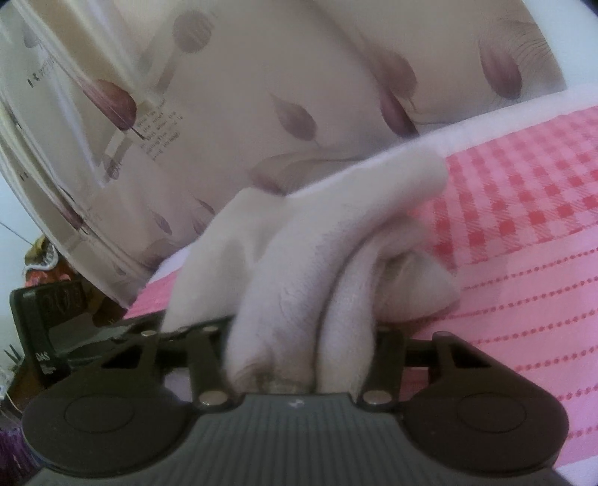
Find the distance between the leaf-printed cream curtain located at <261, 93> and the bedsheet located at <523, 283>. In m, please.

Roughly 0.401 metres

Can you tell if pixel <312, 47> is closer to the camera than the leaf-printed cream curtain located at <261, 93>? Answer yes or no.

Yes

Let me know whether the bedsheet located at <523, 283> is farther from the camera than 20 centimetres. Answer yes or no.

No

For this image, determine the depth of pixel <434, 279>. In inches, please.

Roughly 5.2 inches

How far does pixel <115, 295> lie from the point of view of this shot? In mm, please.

Roughly 1034 millimetres

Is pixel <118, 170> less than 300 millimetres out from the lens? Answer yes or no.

No

